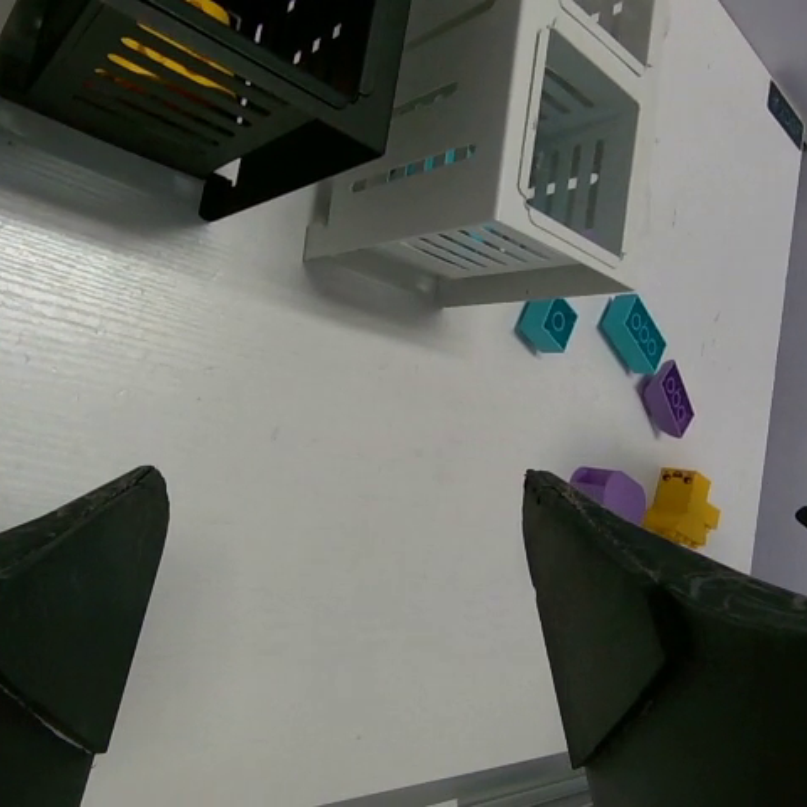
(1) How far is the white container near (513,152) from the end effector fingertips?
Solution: 16.8 cm
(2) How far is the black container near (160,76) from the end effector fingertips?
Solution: 14.9 cm
